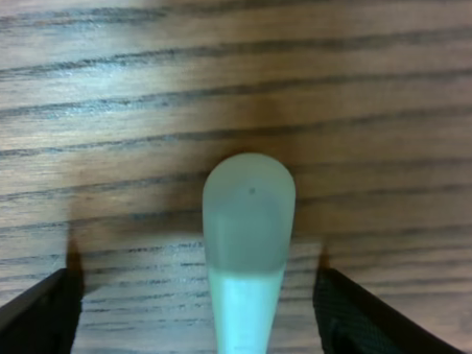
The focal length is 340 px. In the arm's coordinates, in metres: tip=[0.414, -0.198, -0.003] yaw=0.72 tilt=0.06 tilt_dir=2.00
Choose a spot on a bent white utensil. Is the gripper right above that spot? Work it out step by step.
Bent white utensil: pixel (250, 186)
Going straight down, the gripper lands at: (191, 283)
Gap right in the image ≈ 0.013 m
Gap up in the image ≈ 0.036 m
Image right, in the arm's axes = (cos(yaw), sin(yaw)) = (cos(0.72), sin(0.72)) = (0.752, 0.659)
Image up, in the arm's axes = (-sin(yaw), cos(yaw)) = (-0.659, 0.752)
Move = gap right * image right + gap up * image up = 0.013 * (0.752, 0.659) + 0.036 * (-0.659, 0.752) = (-0.014, 0.036) m
New position = tip + move = (0.414, -0.198) + (-0.014, 0.036) = (0.400, -0.162) m
Length of the move = sqrt((-0.014)^2 + 0.036^2) = 0.039 m
Lined up (within 0.02 m)? 0.039 >= 0.02, so no
